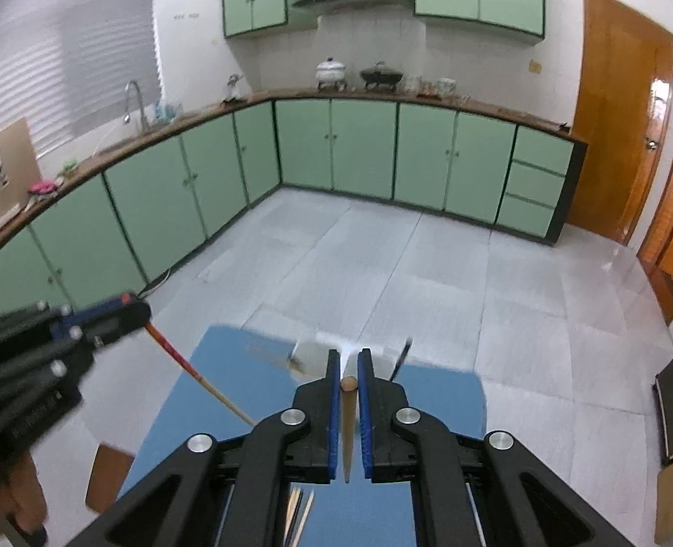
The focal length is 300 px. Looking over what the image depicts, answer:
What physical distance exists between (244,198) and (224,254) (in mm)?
512

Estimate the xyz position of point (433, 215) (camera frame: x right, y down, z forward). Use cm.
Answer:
(67.1, -40.5, 200.3)

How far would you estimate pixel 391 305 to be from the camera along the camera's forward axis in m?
1.380

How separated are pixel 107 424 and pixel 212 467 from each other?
54.06 inches

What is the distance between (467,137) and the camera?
61.63 inches

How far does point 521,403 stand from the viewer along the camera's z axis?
93.2 centimetres

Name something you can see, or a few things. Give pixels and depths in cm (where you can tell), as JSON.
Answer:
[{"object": "plain chopstick", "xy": [347, 418]}, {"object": "white holder", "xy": [311, 356], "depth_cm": 44.7}]

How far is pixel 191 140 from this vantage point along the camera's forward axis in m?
1.445

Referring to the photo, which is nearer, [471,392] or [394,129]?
[471,392]

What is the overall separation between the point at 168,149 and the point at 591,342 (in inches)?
94.95

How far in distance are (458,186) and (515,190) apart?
0.381 m

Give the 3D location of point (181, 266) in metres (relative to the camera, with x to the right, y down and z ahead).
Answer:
(-0.944, -0.044, 1.664)

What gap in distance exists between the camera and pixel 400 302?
1.390 metres

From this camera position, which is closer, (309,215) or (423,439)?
(423,439)

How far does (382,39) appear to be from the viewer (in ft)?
5.885

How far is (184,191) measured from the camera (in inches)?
59.96

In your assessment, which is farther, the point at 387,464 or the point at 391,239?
the point at 391,239

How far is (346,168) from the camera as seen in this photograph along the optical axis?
2.078 metres
